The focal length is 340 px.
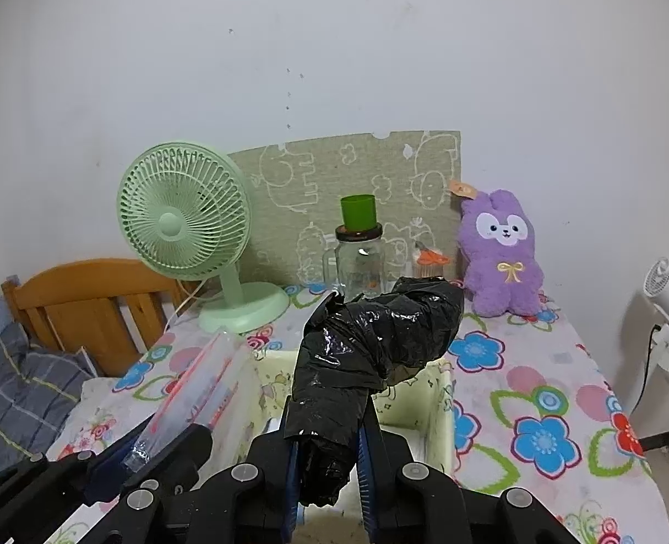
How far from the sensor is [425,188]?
1.898 feet

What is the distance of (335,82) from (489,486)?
2.000ft

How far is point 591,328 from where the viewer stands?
609mm

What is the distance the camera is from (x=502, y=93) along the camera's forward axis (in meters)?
0.484

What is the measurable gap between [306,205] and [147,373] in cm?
40.2

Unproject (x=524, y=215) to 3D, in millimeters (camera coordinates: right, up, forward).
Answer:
(321, 106, 508)

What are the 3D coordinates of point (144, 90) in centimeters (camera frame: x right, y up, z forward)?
(-38.8, 39.9, 55.8)

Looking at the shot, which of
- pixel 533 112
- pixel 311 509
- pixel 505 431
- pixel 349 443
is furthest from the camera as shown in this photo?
pixel 533 112

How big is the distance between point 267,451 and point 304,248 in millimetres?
586

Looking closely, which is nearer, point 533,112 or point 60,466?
point 60,466

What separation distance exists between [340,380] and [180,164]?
15.79 inches

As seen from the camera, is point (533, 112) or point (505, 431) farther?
point (533, 112)

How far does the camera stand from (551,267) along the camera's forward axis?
583 mm

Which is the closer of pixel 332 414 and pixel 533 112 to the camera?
pixel 332 414

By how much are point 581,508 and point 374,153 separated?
579 mm

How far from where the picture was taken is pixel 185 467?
0.332 ft

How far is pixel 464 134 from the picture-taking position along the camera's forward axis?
52.8 cm

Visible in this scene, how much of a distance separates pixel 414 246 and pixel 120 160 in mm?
660

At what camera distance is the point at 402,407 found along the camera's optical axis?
28.1 cm

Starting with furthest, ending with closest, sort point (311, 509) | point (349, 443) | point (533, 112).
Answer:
point (533, 112), point (311, 509), point (349, 443)

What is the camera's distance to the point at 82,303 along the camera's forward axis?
30.32 inches

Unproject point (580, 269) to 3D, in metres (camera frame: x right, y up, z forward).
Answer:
(0.509, 0.026, 0.570)

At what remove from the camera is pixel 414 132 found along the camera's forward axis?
543 millimetres
